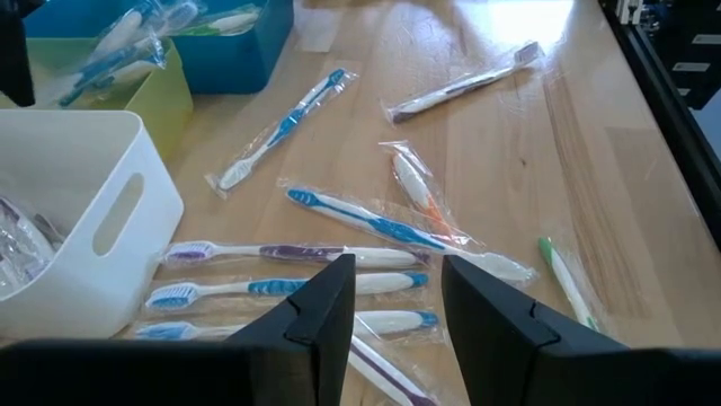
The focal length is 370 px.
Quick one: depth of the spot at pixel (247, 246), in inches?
Depth: 10.5 in.

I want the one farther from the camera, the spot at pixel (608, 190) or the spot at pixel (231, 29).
Probably the spot at pixel (231, 29).

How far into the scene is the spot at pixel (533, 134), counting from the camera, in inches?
I'd estimate 12.9 in.

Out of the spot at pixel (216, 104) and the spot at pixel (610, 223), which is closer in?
The spot at pixel (610, 223) is nearer.

